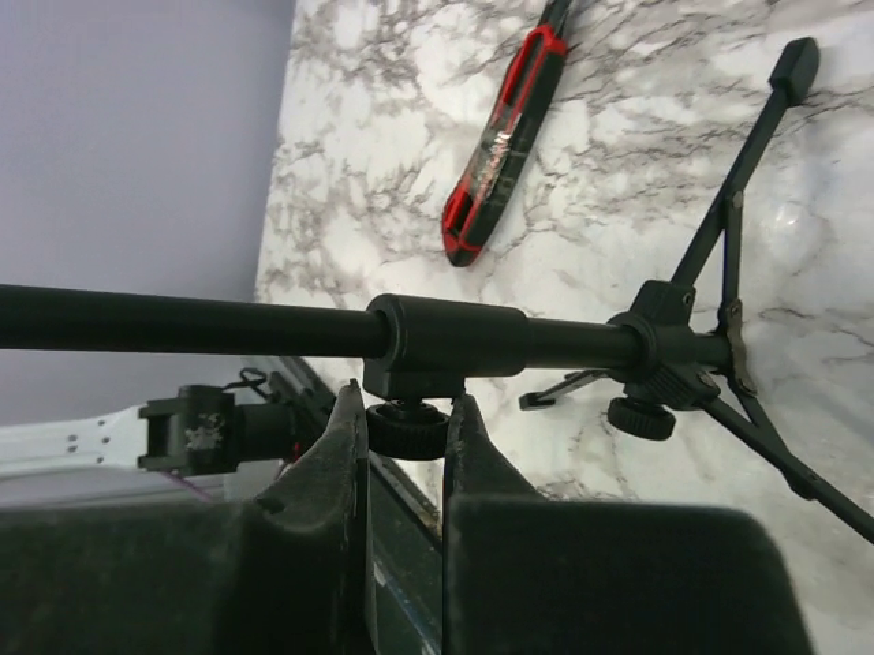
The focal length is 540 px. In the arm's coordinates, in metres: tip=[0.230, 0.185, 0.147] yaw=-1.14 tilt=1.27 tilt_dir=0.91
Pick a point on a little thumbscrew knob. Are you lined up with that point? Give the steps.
Little thumbscrew knob: at (407, 431)
Going straight down, the gripper lands at: (418, 401)
Offset right in the image ≈ 0.029 m, after correcting for the viewing angle (in raw pixels, the point is left of the landing spot)
Offset up in the image ≈ -0.007 m
Image right, in the arm's axes = (cos(yaw), sin(yaw)) = (cos(-1.14), sin(-1.14)) = (0.418, -0.909)
Image up, in the arm's axes = (-sin(yaw), cos(yaw)) = (0.909, 0.418)
Move = offset right × image right + offset up × image up = 0.029 × (0.418, -0.909) + (-0.007) × (0.909, 0.418) = (0.006, -0.029) m
New position = tip + move = (0.230, 0.185) + (0.006, -0.029) = (0.236, 0.156) m
Length of the move = √(0.006² + (-0.029)²) = 0.030 m
Lined up (within 0.02 m)? 0.030 ≥ 0.02, so no
